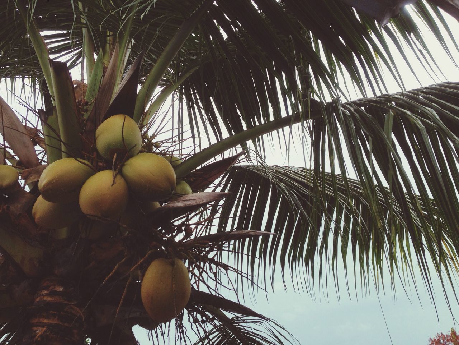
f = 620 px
In reality, the coconut cluster at (119, 204) is 56 centimeters wide.
The estimated depth of the coconut cluster at (119, 204) from the camera is 222 centimeters.
For the young coconut at (165, 289), the width is 18 centimeters.
The real-world distance between the coconut cluster at (119, 204) and the young coconut at (165, 289) is approximately 35 centimeters.
